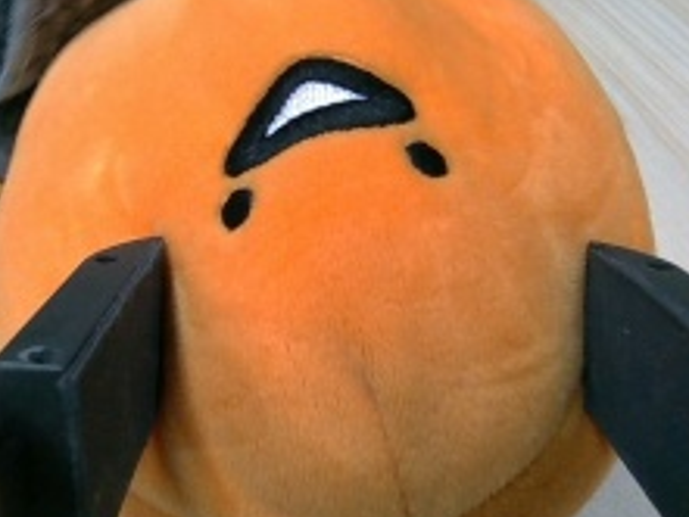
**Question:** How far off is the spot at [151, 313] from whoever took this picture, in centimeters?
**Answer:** about 9 cm

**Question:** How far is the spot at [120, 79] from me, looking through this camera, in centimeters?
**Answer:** about 10 cm

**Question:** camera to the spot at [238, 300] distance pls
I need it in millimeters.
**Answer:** about 86 mm

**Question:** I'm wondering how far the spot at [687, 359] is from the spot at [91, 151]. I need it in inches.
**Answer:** about 3 in

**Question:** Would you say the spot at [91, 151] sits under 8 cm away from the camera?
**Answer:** nope

